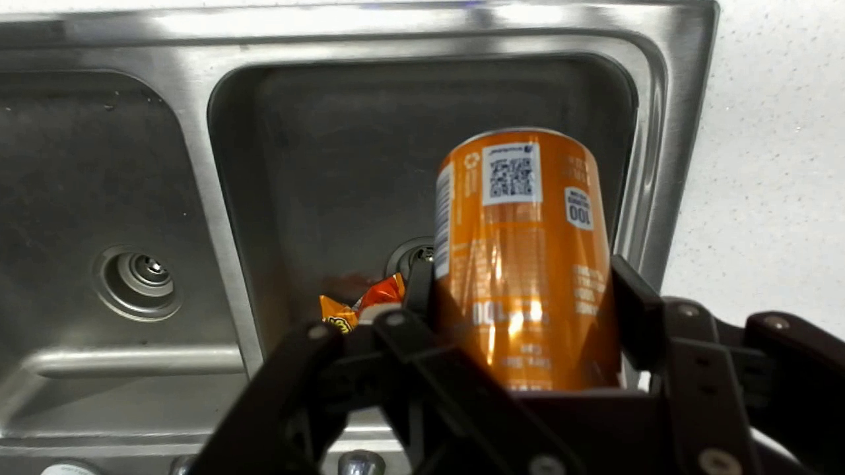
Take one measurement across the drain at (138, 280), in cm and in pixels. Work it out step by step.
Real size ≈ 9.2 cm
Edges: (118, 313), (154, 257)
Apparent size = sqrt((154 - 118)^2 + (313 - 257)^2) = 67 px
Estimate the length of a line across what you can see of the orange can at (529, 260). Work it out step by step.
Real size ≈ 5.3 cm
Edges: (435, 270), (609, 252)
Apparent size = sqrt((609 - 435)^2 + (270 - 252)^2) = 175 px
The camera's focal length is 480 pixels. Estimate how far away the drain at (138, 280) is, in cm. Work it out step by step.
Depth = focal length * real size / apparent size = 480 * 9.2 / 67 = 65.9 cm
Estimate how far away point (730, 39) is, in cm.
36.9
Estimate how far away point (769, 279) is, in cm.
47.2
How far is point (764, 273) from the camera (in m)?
0.469
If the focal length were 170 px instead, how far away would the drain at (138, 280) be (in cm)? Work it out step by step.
Depth = focal length * real size / apparent size = 170 * 9.2 / 67 = 23.3 cm
